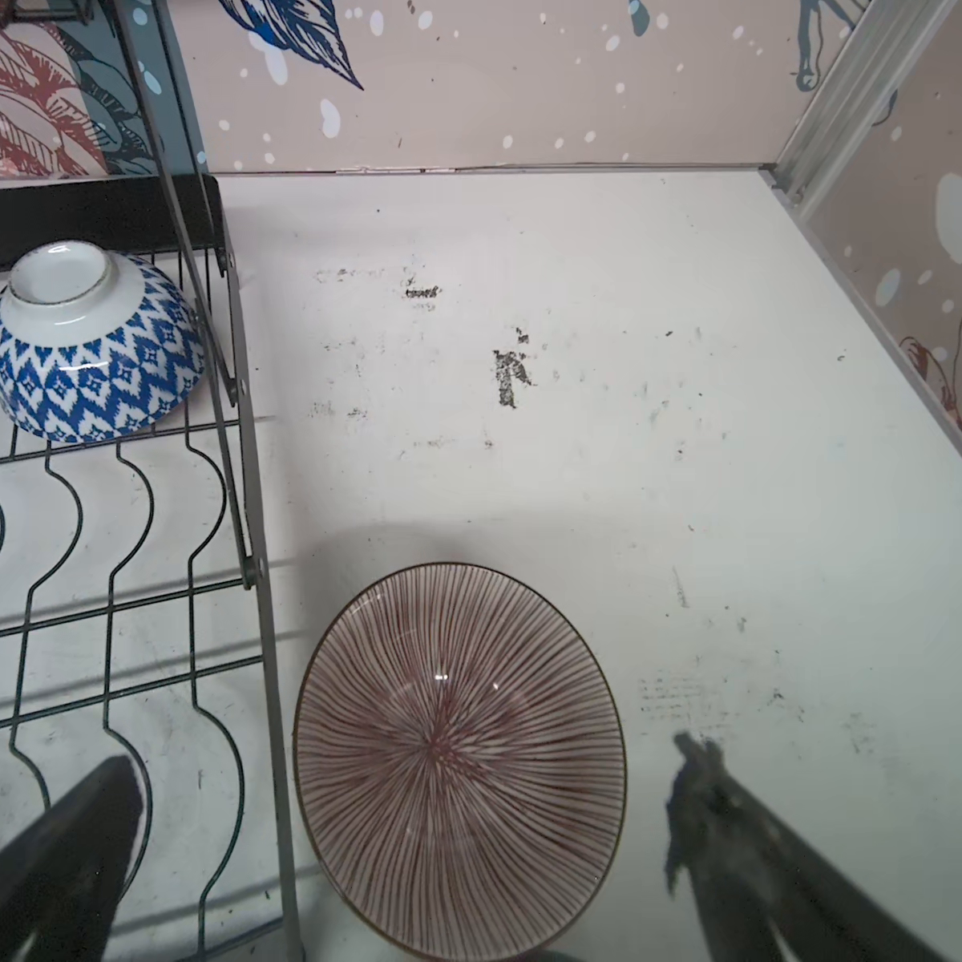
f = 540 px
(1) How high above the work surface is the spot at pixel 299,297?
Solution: 0.0 centimetres
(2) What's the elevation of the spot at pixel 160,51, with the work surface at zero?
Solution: 6.6 centimetres
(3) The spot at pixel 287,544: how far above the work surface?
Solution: 0.0 centimetres
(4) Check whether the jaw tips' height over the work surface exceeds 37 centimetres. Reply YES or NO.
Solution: NO
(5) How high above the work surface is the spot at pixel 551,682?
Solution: 5.3 centimetres
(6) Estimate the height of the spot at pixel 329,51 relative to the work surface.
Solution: 6.8 centimetres
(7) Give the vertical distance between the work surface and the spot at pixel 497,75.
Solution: 5.4 centimetres
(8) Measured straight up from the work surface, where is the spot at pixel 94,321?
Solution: 7.3 centimetres
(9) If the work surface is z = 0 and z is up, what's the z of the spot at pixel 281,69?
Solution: 5.6 centimetres
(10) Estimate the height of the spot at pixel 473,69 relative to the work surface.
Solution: 5.8 centimetres
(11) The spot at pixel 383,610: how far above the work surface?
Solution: 6.9 centimetres
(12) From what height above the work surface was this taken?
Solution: 27.0 centimetres
